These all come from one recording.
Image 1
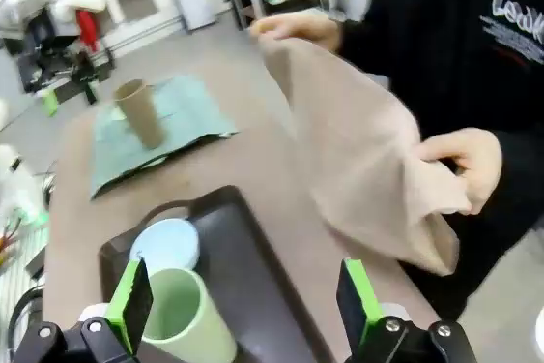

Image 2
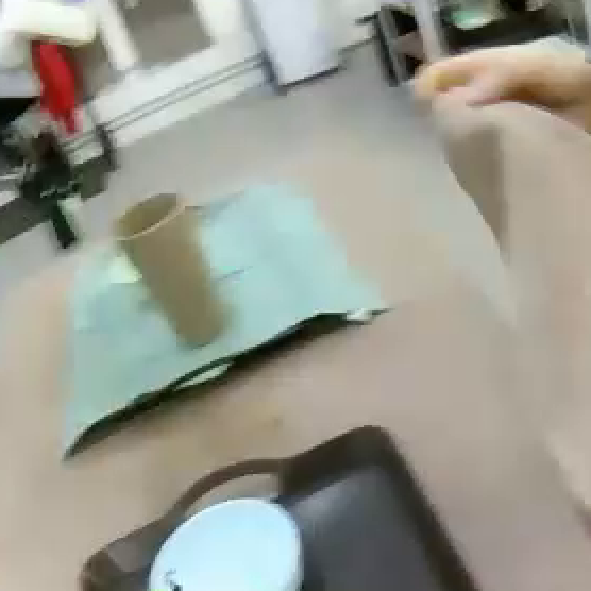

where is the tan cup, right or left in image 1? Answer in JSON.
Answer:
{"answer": "left"}
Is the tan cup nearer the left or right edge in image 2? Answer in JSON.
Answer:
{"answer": "left"}
